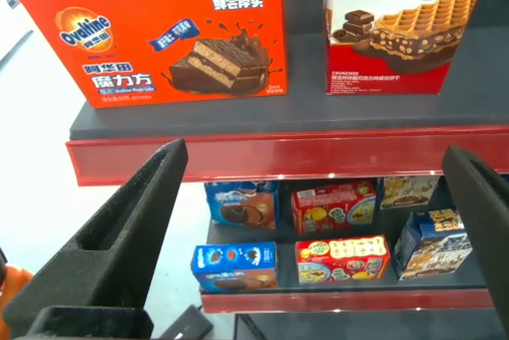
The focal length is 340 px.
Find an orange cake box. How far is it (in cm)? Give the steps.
Location: (154, 45)
Opposite edges: (52, 47), (284, 47)
Apparent size = 284 - 52 = 232 px
Actual size ~ 16.0 cm
Distance from the camera = focal length * actual size / apparent size = 340 * 16.0 / 232 = 23.4 cm
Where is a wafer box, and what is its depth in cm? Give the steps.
Location: (396, 26)
Opposite edges: (327, 40), (460, 40)
Apparent size = 460 - 327 = 133 px
Actual size ~ 9.4 cm
Distance from the camera = focal length * actual size / apparent size = 340 * 9.4 / 133 = 24.0 cm
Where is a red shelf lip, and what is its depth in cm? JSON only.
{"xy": [471, 299], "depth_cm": 53.0}
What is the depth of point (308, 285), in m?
0.525
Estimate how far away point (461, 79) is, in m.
0.286
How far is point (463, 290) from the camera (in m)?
0.521
